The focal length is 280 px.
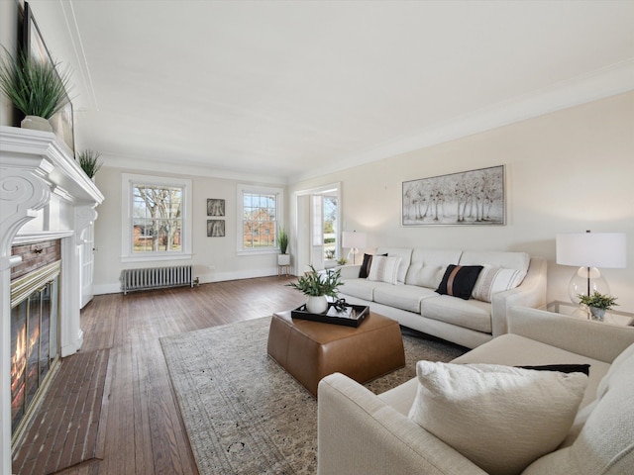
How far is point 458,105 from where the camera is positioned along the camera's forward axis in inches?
125

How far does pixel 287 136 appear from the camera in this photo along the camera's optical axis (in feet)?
13.7

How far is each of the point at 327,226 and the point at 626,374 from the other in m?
6.81

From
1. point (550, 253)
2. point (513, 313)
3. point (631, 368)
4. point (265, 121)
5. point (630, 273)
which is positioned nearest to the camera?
point (631, 368)

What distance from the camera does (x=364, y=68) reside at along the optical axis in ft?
8.11

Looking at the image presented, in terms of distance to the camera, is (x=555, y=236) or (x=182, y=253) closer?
(x=555, y=236)

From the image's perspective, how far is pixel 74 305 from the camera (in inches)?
106

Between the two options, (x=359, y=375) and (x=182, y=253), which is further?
(x=182, y=253)

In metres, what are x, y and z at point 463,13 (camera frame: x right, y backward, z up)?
(0.98, -1.85, 1.51)

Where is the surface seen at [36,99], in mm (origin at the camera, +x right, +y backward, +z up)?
(-1406, -1382, 692)

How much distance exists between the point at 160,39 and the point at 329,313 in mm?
2535

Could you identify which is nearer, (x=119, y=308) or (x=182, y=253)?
(x=119, y=308)

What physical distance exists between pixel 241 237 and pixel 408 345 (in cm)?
485

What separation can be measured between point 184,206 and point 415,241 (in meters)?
4.76

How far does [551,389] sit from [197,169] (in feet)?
21.4

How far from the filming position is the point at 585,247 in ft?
7.30

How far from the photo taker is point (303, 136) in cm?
419

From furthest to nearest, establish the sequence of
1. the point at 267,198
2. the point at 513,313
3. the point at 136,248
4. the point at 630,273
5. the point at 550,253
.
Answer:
the point at 267,198 > the point at 136,248 > the point at 550,253 > the point at 630,273 > the point at 513,313

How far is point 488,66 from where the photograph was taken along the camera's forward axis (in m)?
2.44

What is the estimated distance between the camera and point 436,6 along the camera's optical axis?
1.80 m

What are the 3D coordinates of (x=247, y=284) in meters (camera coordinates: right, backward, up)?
(-1.53, -6.05, -1.03)

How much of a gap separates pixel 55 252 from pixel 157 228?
11.6ft

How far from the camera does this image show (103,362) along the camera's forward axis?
2.52 m
